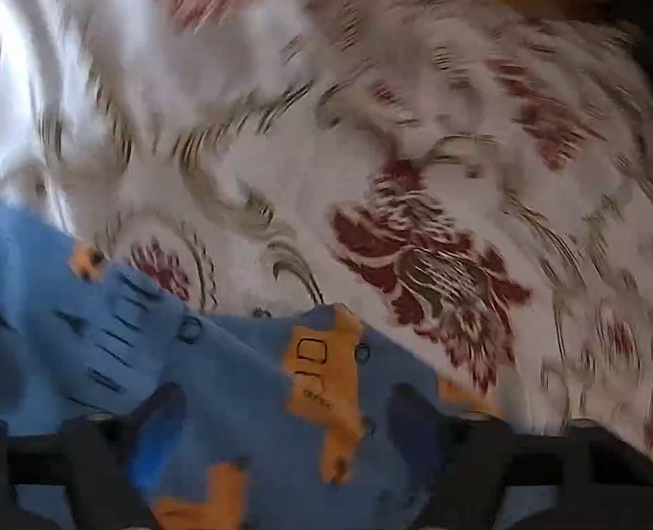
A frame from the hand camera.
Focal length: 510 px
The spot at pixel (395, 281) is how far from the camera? 32.8 cm
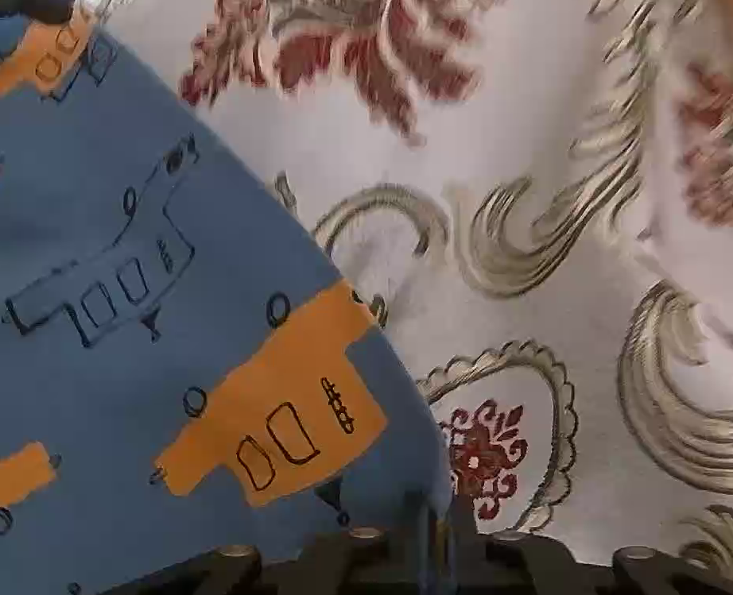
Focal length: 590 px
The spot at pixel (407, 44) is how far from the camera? 22.6 cm
